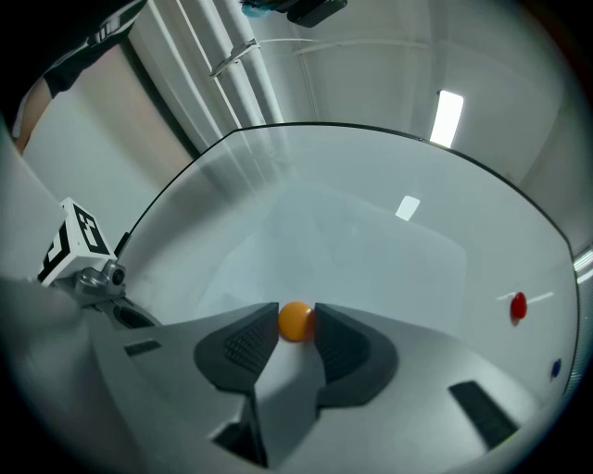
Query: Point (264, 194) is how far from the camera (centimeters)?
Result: It's 19 centimeters away.
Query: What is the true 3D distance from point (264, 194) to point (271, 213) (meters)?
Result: About 0.04 meters apart.
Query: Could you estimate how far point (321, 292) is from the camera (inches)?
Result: It's about 4 inches away.
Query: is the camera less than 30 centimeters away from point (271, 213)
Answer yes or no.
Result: yes
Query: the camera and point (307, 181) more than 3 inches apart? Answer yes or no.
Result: yes
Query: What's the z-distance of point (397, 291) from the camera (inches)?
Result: Roughly 4 inches from the viewpoint.
